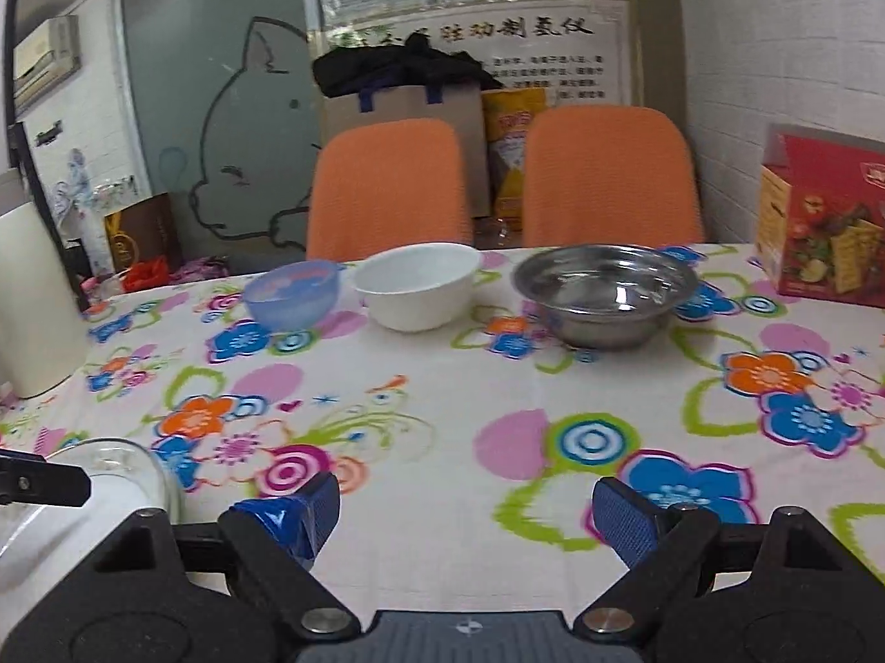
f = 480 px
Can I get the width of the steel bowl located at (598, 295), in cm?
11.9 centimetres
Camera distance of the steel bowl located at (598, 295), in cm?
37.6 centimetres
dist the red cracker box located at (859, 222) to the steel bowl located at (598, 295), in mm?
272 millimetres
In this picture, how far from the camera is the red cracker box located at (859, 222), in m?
0.323 metres
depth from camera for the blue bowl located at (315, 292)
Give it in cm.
39.8 centimetres
